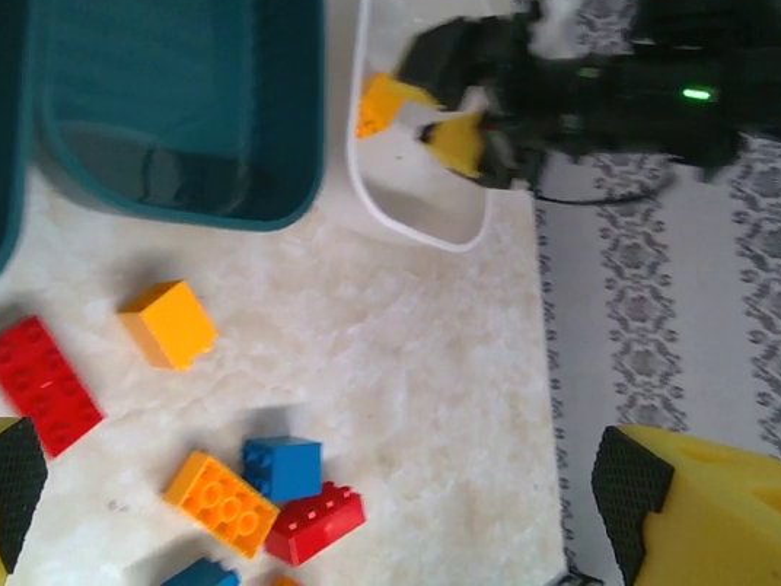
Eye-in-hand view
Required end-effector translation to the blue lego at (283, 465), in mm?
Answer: left by 21 mm, then down by 201 mm, then forward by 181 mm
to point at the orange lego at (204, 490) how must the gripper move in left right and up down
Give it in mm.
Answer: left by 63 mm, then down by 192 mm
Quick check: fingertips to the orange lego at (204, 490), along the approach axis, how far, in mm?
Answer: 155 mm
